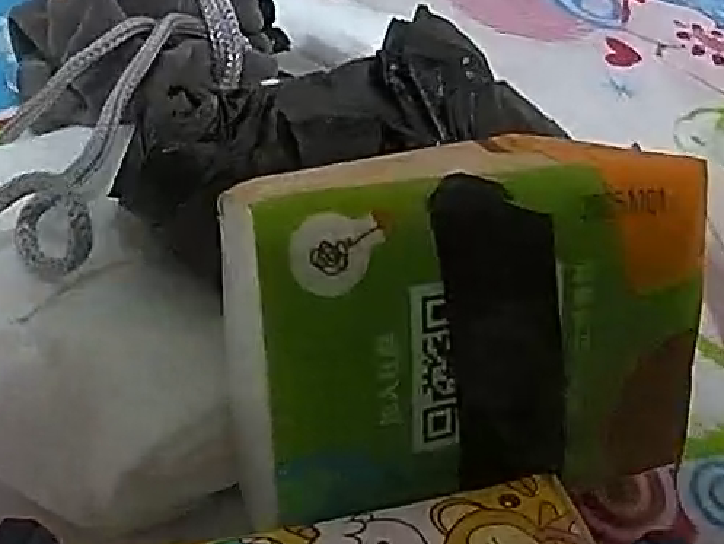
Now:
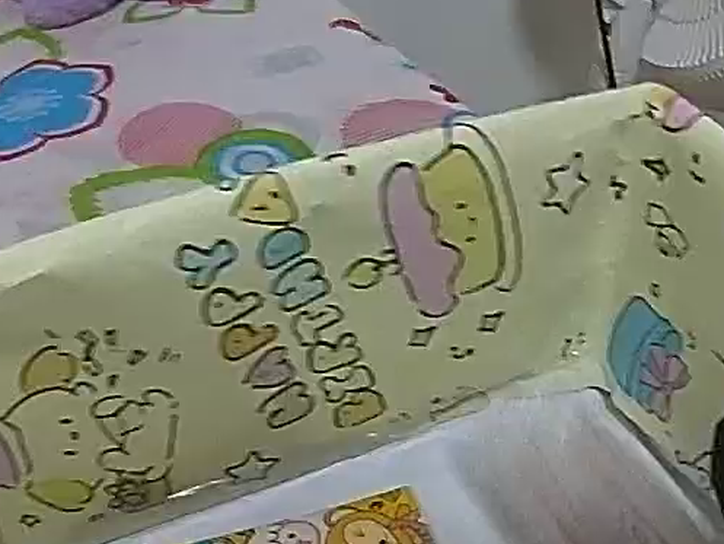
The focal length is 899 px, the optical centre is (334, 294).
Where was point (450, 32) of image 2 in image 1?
out of view
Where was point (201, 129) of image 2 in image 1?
out of view
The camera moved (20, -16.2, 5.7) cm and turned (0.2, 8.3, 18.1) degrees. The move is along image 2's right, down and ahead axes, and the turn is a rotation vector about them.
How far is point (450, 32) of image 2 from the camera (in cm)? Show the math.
Match in image 1: out of view, so can't triangulate
Estimated depth ≈ 79.4 cm
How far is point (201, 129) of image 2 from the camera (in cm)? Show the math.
Match in image 1: out of view, so can't triangulate
Estimated depth ≈ 38.4 cm
